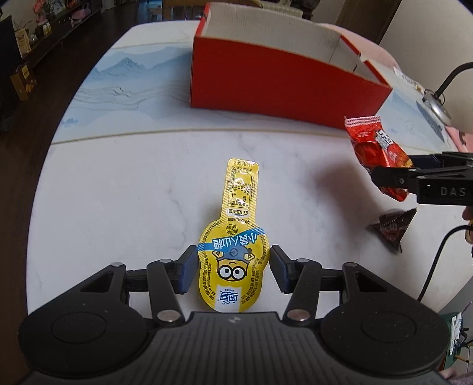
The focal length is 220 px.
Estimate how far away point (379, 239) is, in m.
0.23
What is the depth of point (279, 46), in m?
0.37
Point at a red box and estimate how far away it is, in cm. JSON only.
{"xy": [257, 60], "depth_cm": 21.3}
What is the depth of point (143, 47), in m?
0.36
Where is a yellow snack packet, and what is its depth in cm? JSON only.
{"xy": [233, 248], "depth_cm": 15.2}
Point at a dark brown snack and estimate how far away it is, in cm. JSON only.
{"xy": [391, 227], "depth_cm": 21.4}
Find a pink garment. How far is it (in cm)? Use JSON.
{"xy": [370, 50], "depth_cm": 65.4}
